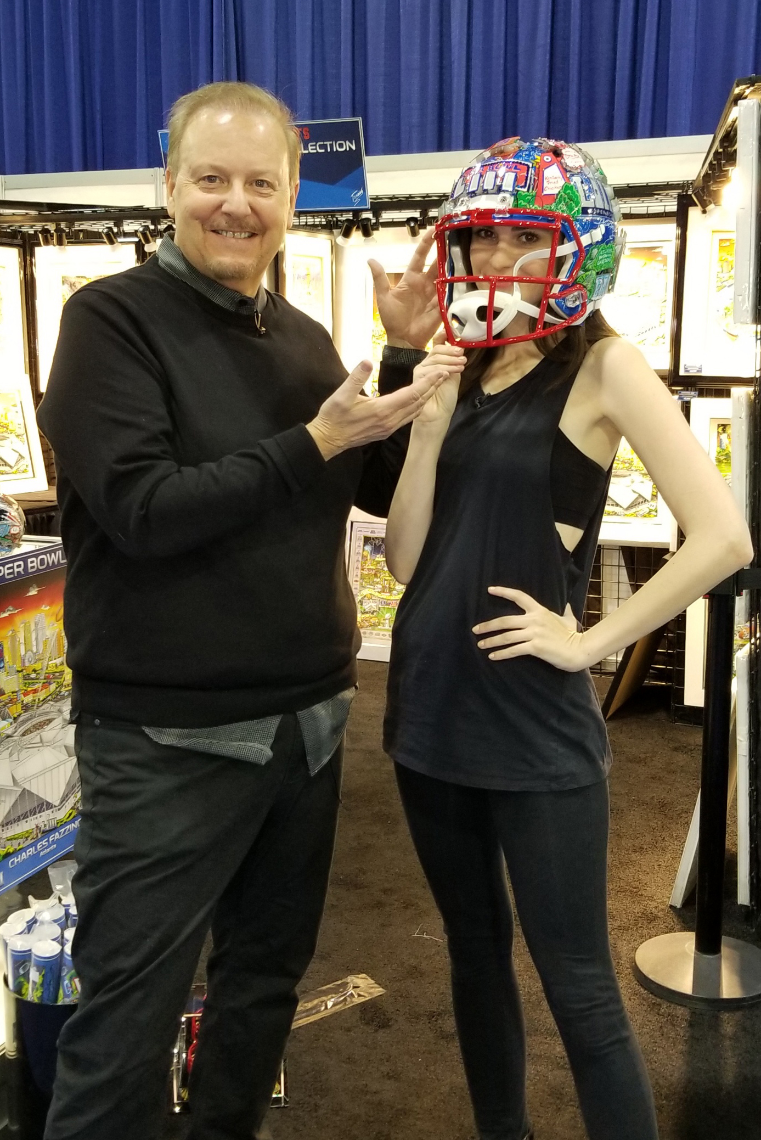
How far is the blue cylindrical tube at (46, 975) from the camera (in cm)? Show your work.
Edge pixels: (47, 939), (43, 1003)
Real size ≈ 11.0 cm
Size in pixels = sqrt((47 - 43)^2 + (1003 - 939)^2) = 64 px
Focal length ≈ 1040 px
Distance from the camera = focal length * real size / size in pixels = 1040 * 11.0 / 64 = 178.8 cm
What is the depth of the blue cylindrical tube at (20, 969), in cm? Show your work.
Edge pixels: (19, 934), (19, 996)
Real size ≈ 10.8 cm
Size in pixels = 996 - 934 = 62 px
Distance from the camera = focal length * real size / size in pixels = 1040 * 10.8 / 62 = 181.2 cm
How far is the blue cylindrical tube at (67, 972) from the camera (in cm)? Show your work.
Edge pixels: (73, 931), (67, 1004)
Real size ≈ 12.6 cm
Size in pixels = sqrt((73 - 67)^2 + (1004 - 931)^2) = 73 px
Distance from the camera = focal length * real size / size in pixels = 1040 * 12.6 / 73 = 179.5 cm
